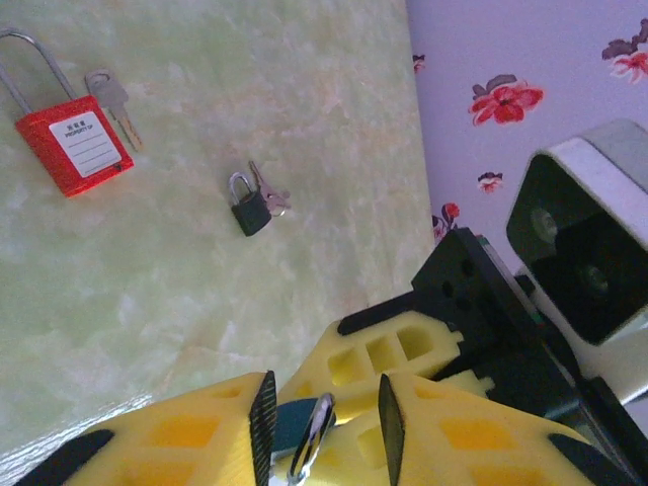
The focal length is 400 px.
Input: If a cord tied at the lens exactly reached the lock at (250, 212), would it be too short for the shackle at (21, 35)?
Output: no
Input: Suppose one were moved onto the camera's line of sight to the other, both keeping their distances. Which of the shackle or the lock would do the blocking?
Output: the shackle
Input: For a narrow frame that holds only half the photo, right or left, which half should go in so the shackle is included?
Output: left
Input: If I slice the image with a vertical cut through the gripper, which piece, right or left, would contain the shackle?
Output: left
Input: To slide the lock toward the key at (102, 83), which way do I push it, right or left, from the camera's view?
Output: left
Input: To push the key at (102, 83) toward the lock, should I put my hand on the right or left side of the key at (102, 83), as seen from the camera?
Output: left
